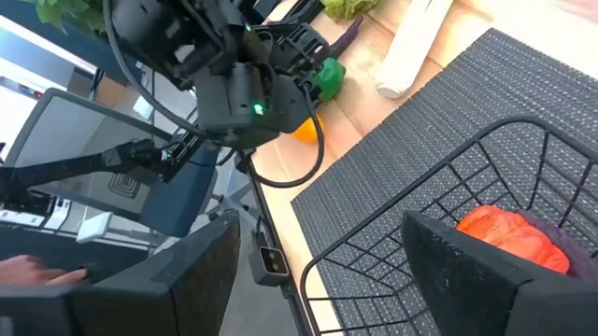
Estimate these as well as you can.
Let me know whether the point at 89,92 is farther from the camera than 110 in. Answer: yes
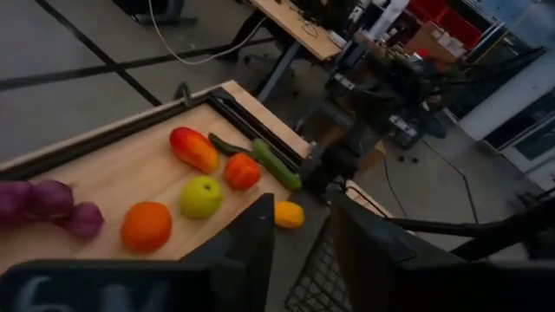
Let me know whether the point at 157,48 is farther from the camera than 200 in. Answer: no
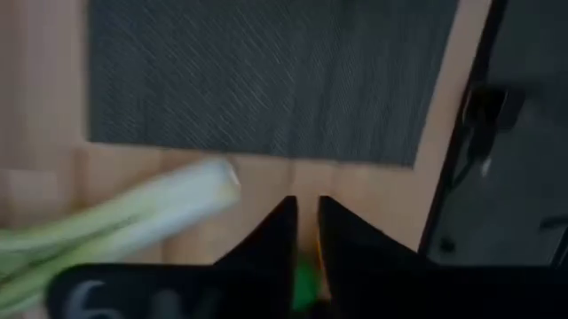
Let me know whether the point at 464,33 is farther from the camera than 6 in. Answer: yes
